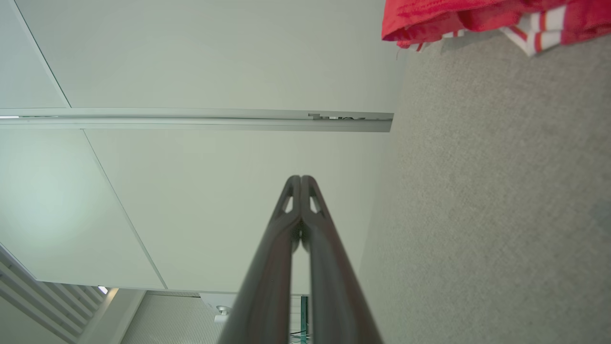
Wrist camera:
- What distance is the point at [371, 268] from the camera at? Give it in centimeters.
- The point at [371, 268] sits about 48.4 centimeters away.
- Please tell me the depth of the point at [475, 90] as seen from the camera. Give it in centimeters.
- It's about 18.6 centimeters away.
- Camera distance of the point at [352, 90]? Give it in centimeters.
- Around 65.8 centimeters.
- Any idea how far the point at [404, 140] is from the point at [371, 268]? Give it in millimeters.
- ~290 millimeters
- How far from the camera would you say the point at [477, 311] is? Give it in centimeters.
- It's about 17.9 centimeters away.
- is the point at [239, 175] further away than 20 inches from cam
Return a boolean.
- True
